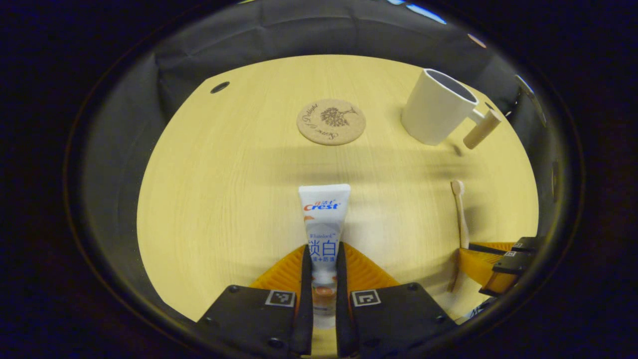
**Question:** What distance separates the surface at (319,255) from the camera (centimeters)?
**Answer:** Roughly 11.2 centimeters.

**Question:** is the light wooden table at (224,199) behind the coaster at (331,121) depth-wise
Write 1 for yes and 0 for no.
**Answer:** 0

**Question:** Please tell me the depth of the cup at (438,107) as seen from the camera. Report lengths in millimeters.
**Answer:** Roughly 125 millimeters.

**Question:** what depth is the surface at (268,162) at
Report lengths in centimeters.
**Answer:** It's 19.4 centimeters away.

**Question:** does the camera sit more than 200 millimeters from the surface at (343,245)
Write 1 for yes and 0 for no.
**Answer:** 0

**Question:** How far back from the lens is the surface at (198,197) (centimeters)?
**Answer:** It's about 18.2 centimeters away.

